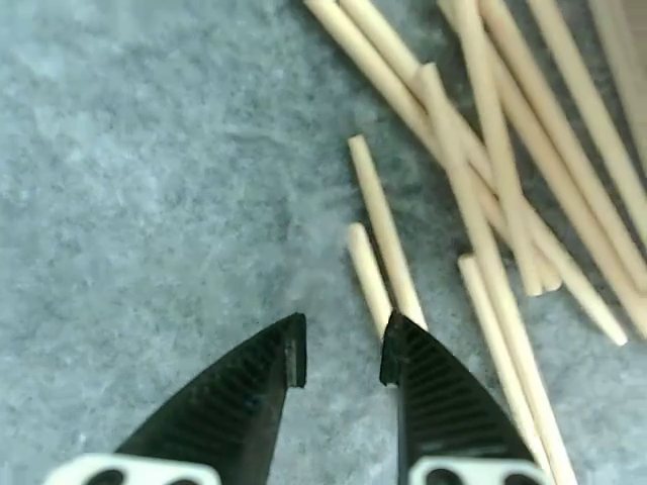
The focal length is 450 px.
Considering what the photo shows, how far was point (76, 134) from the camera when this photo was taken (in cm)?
12.1

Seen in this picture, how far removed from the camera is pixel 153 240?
12.8 centimetres

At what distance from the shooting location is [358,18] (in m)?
0.116

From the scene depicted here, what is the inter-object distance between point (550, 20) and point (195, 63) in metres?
0.093

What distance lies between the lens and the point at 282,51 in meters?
0.120

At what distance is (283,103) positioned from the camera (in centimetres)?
12.3

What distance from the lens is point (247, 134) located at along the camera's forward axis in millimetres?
124

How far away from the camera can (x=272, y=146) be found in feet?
0.409

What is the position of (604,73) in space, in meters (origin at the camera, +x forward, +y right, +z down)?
(0.127, 0.075, -0.047)

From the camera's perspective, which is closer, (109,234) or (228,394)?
(228,394)

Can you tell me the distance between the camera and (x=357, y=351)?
13.8 centimetres

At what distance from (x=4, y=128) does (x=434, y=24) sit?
116 mm

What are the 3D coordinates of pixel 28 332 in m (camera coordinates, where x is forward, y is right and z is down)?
(0.130, -0.088, 0.026)

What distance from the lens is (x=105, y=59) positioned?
118 mm

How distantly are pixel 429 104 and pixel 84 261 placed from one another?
10.4 cm

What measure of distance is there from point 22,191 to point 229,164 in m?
0.056

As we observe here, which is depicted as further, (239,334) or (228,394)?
(239,334)

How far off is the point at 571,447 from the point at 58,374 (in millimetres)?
161

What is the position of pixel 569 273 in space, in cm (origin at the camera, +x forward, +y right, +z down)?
(13.2, 6.8, 0.9)

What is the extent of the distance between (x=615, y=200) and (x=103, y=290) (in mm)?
149
